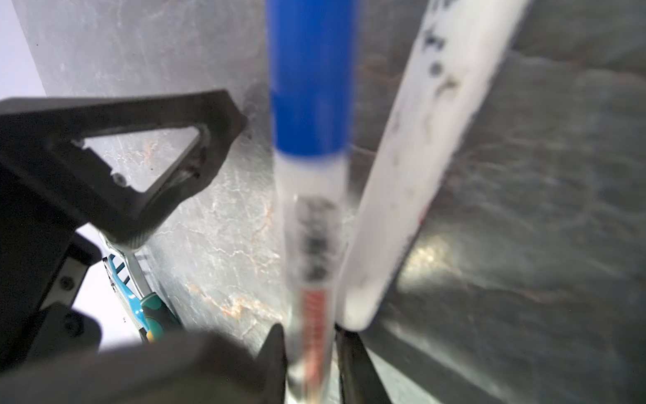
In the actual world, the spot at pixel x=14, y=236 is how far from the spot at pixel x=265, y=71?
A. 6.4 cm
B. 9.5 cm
B
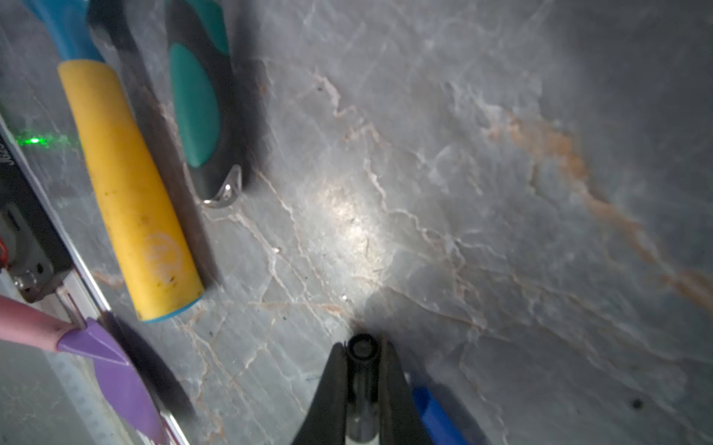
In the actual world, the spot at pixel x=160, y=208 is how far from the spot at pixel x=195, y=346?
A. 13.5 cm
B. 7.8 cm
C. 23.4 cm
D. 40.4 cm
B
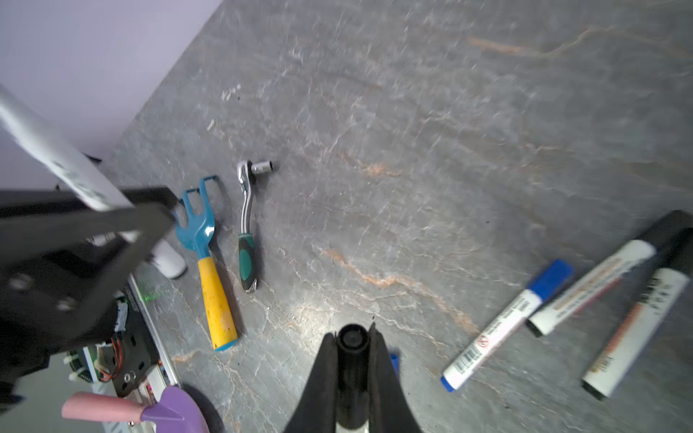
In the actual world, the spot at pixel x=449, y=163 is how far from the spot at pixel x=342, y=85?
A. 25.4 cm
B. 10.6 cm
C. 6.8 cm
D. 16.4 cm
D
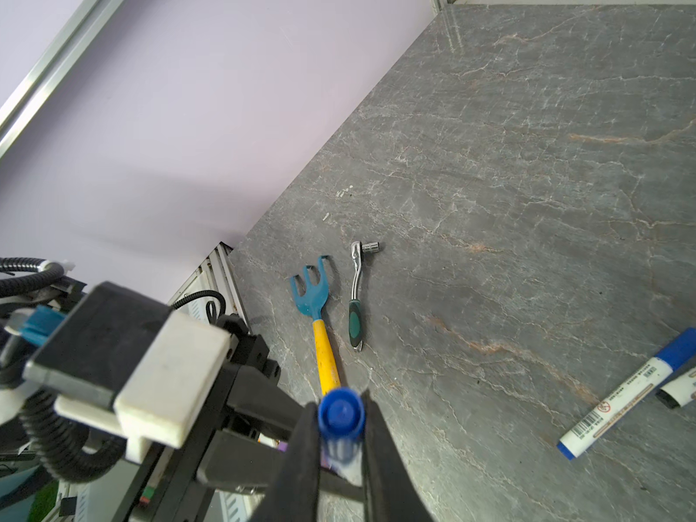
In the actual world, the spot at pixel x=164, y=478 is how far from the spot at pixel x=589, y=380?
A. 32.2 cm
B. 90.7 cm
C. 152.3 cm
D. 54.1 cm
A
